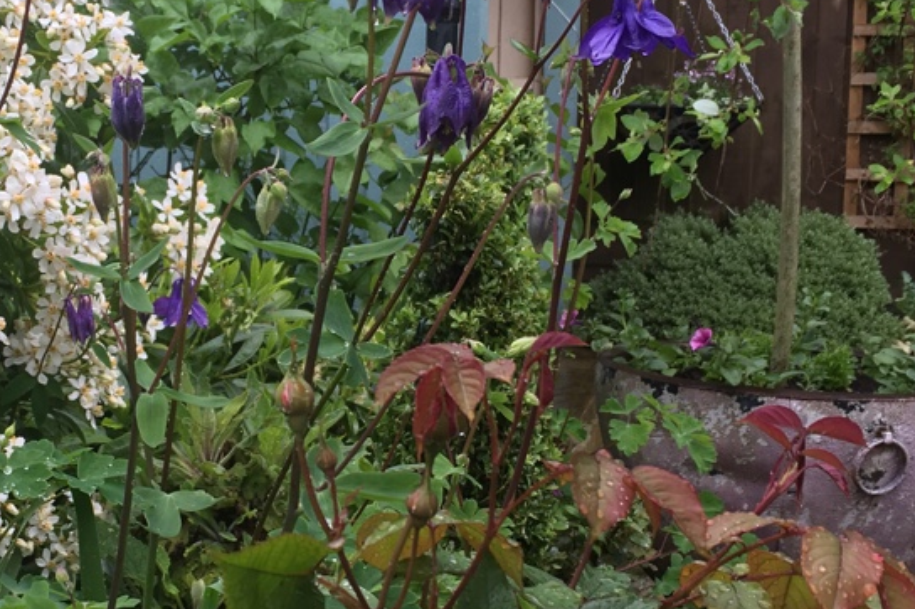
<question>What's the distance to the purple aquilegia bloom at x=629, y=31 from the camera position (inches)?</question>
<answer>The depth is 37.9 inches.</answer>
